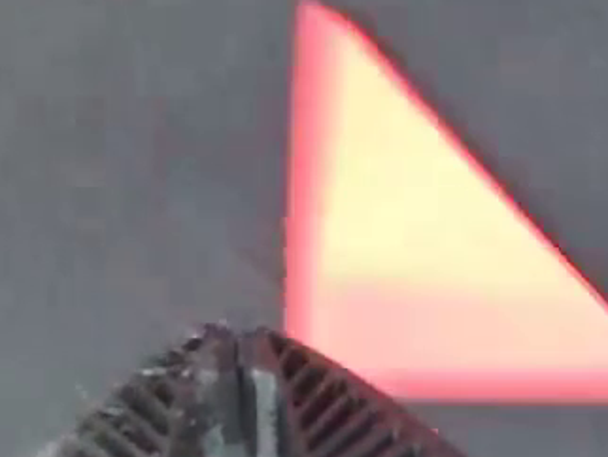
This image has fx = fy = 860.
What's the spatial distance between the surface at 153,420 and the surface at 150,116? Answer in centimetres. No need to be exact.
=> 5 centimetres.
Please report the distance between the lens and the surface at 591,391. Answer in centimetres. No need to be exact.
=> 16 centimetres.
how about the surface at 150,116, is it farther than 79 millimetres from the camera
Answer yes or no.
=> Yes.
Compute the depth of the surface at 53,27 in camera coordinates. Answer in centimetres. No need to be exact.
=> 13 centimetres.
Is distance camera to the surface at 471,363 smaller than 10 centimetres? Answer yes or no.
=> No.
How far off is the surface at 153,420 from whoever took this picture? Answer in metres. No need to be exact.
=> 0.10 metres.
